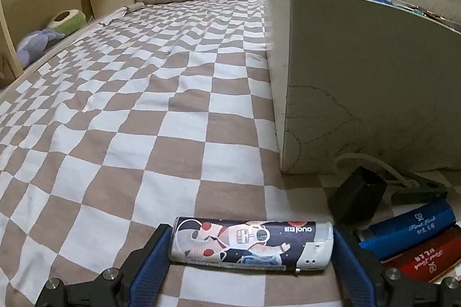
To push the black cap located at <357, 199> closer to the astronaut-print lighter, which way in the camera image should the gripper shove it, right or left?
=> Left
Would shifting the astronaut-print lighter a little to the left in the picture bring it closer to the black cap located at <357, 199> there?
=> No
